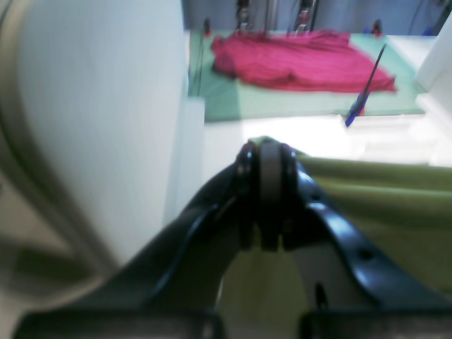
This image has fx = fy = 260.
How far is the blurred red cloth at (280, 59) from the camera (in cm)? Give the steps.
Actual size: about 62.7 cm
Edge pixels: (214, 57), (374, 63)
Size in pixels = sqrt((374 - 214)^2 + (63 - 57)^2) = 160 px
Depth = focal length * actual size / size in pixels = 260 * 62.7 / 160 = 101.9 cm
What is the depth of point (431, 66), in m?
0.852
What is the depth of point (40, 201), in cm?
15.6
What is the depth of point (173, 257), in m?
0.061
